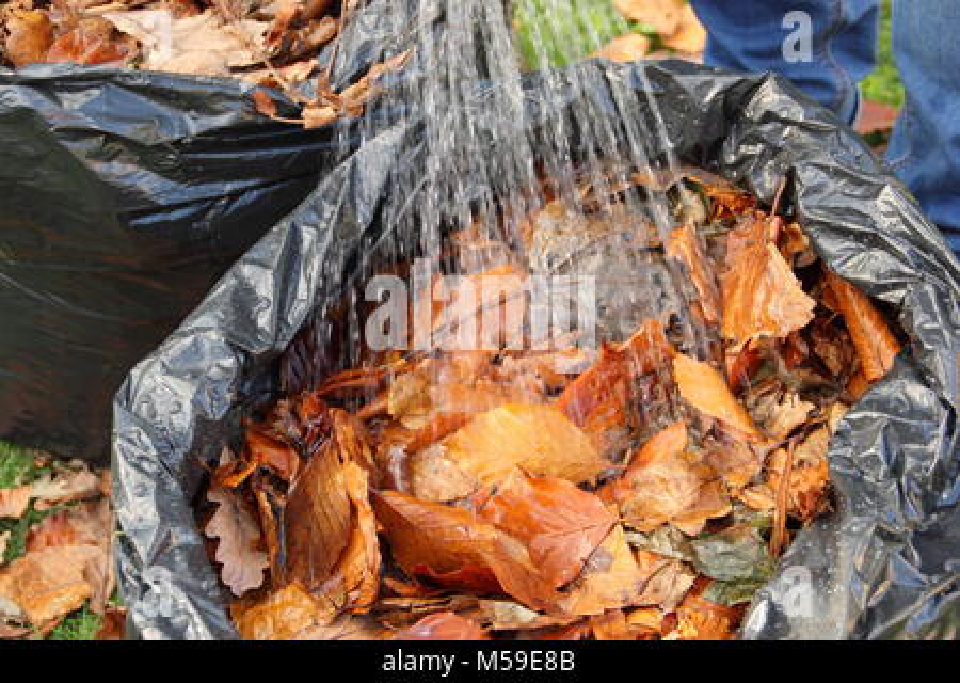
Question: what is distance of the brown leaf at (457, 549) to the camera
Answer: Roughly 78.3 cm.

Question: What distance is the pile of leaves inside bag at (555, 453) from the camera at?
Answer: Roughly 81.6 cm.

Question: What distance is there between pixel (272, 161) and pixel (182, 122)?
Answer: Roughly 5.3 cm.

